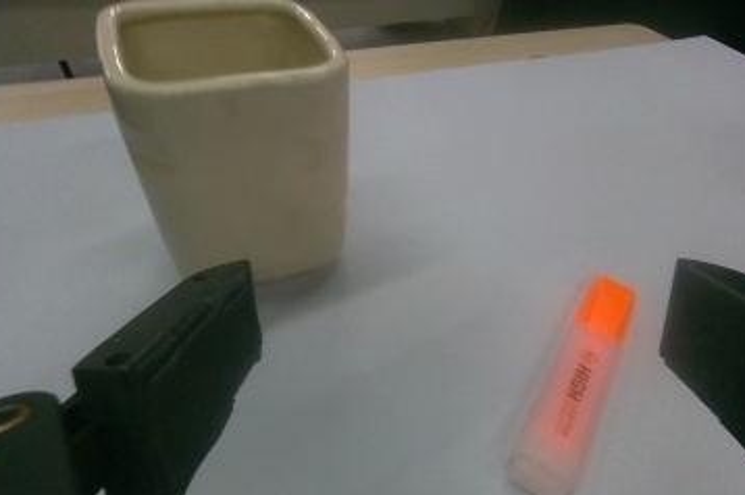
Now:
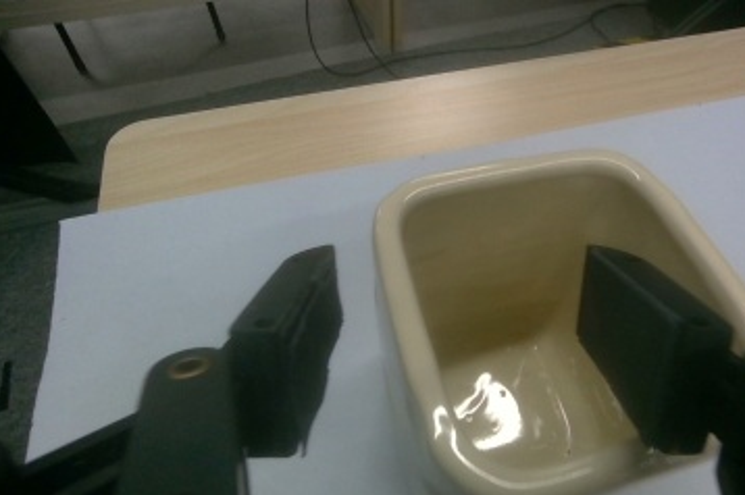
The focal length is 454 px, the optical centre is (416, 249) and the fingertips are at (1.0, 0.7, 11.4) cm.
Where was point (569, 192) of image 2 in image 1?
[264, 33]
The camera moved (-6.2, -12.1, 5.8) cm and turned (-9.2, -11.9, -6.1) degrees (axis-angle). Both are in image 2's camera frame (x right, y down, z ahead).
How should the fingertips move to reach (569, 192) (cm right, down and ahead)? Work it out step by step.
Match in image 1: (264, 33)
Lens distortion: small
Without the rotation = (264, 33) rotated by (9.2, 11.9, 6.1) degrees = (382, -64)
Shift in y = -64 - 192 = -256 px
Pixels from centre = -64 - 249 = -313 px
Depth = (focal length * move down - pixels from centre * move ahead) / shift = (454 * (-12.1) - (-313) * 5.8) / (-256) = (-5493.4 - (-1815.4)) / (-256) = -3678 / (-256) = 14.4 cm
Right of the camera = (x - centre x) * depth / focal length = (569 - 416) * 14.4 / 454 = 4.9 cm
Down from the camera = (y - centre y) * depth / focal length = (192 - 249) * 14.4 / 454 = -1.8 cm
From the fingertips = (right, down, depth) - fingertips = (4.9, -1.8, 14.4) - (1.0, 0.7, 11.4) = (3.9, -2.5, 3.0) cm
Would closing now pinch that exact spot? no
